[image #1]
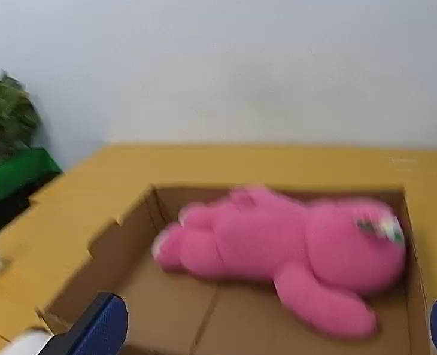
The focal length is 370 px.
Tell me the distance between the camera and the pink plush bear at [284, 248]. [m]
approximately 0.457 m
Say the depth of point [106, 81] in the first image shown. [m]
approximately 1.143 m
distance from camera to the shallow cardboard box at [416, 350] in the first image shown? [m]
approximately 0.323 m
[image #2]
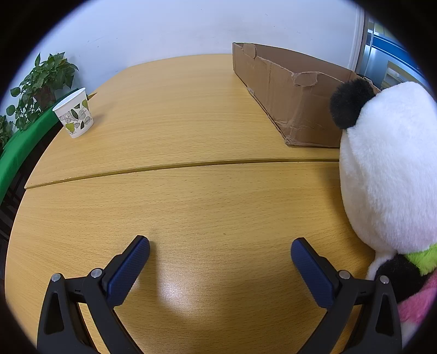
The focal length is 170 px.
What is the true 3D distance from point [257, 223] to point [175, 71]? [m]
approximately 0.503 m
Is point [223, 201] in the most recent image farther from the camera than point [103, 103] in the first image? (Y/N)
N
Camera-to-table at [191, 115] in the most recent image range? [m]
approximately 0.225 m
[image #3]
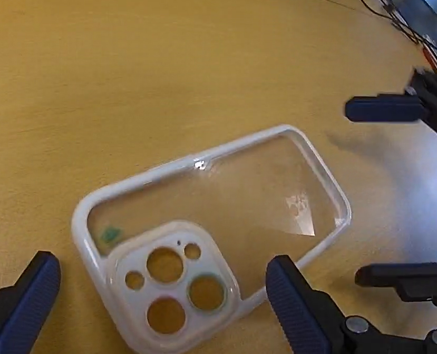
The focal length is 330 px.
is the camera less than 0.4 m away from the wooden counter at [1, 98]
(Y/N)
Y
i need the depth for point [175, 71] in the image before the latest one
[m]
approximately 0.406 m
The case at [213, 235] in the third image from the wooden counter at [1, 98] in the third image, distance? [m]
approximately 0.133 m
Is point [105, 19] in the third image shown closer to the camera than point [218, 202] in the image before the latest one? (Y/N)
N
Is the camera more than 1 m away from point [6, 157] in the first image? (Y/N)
Y
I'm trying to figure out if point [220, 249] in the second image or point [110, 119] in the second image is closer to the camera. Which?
point [220, 249] in the second image
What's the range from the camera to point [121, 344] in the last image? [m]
approximately 0.115 m
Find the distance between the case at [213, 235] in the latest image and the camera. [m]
approximately 0.156 m
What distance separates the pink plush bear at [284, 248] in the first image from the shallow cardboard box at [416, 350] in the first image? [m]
approximately 0.208 m
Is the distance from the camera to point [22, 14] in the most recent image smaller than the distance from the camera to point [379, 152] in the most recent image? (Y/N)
Y
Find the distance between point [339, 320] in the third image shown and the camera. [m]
approximately 0.084 m
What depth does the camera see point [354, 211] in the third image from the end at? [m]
approximately 0.430 m
